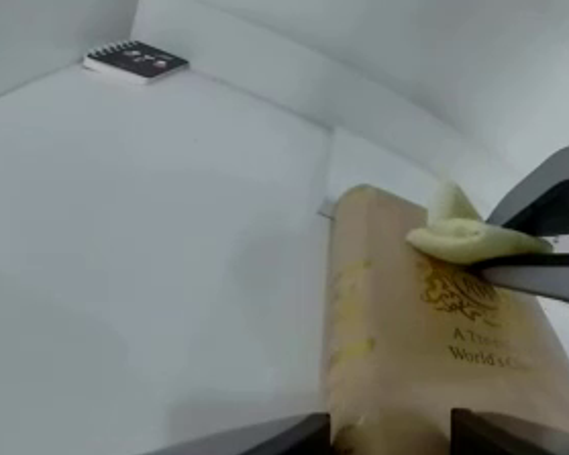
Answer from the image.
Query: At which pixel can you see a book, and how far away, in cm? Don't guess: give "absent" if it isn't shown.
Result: x=431, y=331, 12.5 centimeters
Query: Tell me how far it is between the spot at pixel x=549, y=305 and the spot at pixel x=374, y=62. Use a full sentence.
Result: The Euclidean distance from the spot at pixel x=549, y=305 to the spot at pixel x=374, y=62 measures 37.8 centimeters.
